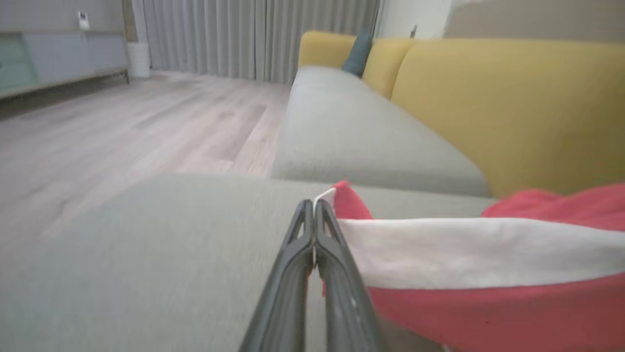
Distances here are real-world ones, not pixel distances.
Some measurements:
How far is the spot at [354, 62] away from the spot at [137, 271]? approx 2363 mm
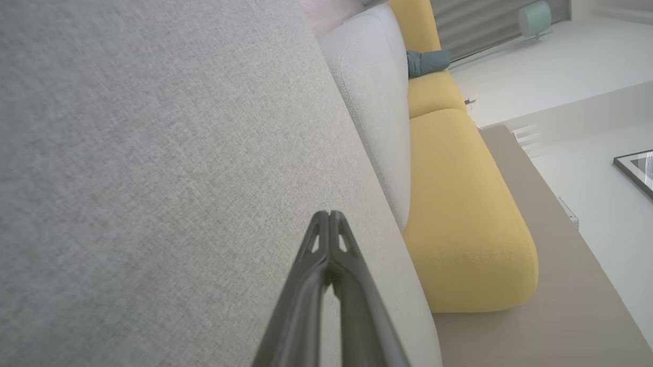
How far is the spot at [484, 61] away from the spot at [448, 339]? approx 3032 mm
